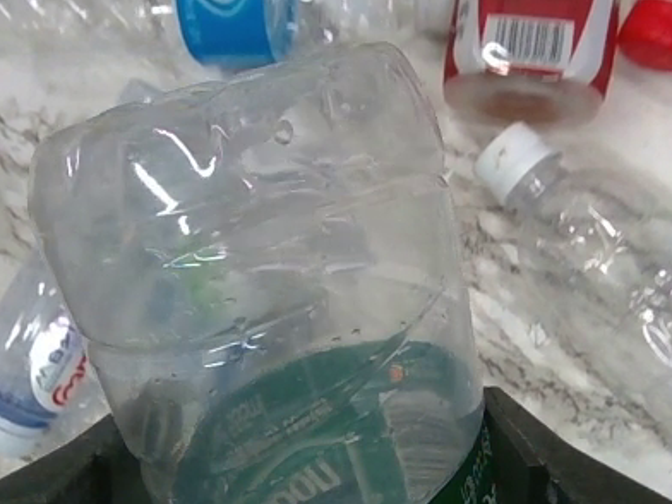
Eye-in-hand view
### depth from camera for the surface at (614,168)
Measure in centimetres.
33.7

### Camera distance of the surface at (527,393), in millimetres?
333

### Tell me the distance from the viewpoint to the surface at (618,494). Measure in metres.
0.087

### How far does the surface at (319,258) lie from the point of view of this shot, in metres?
0.096

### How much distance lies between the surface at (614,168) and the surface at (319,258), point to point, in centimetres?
27.6

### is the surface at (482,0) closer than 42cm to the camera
Yes

